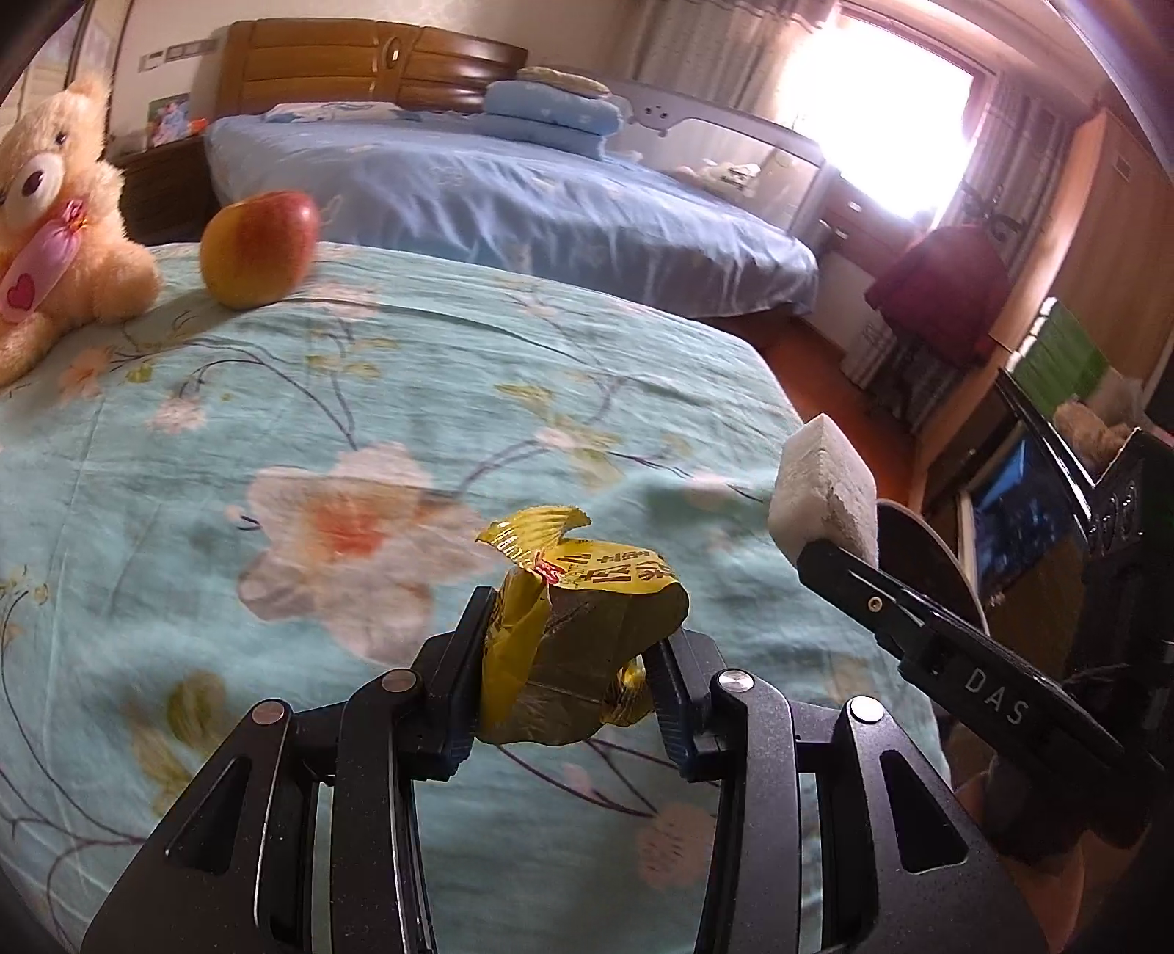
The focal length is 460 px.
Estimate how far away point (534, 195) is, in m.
0.502
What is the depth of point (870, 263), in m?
1.847
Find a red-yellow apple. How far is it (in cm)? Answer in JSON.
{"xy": [259, 248], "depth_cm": 20.9}
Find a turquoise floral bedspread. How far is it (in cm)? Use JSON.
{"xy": [331, 412], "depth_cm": 20.3}
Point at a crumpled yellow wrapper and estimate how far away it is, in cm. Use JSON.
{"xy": [580, 624], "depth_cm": 8.2}
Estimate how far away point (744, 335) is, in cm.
133.9
